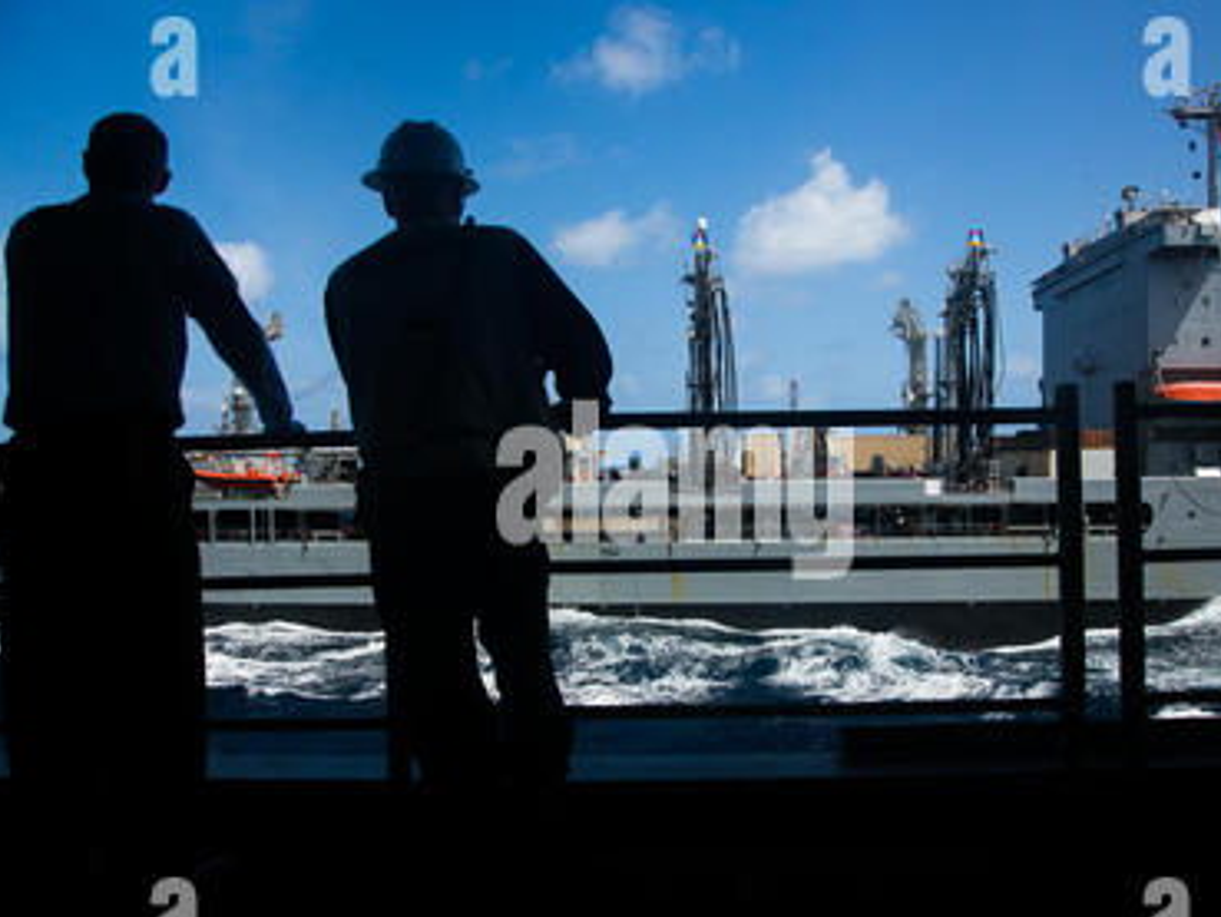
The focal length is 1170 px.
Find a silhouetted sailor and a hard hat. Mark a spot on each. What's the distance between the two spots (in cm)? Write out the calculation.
Silhouetted sailor: at (107, 491), depth: about 267.8 cm
Hard hat: at (418, 157), depth: about 290.0 cm
Offset in the image plane: about 106.6 cm
Depth offset = 290.0 - 267.8 = 22.2 cm
Straight-line distance = sqrt(offset in the image plane^2 + depth offset^2) = sqrt(106.6^2 + 22.2^2) = 108.9 cm
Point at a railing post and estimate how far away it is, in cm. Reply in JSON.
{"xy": [1130, 574], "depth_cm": 348.1}
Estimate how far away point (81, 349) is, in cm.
268.2
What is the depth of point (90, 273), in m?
2.68
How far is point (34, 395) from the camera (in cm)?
269.4
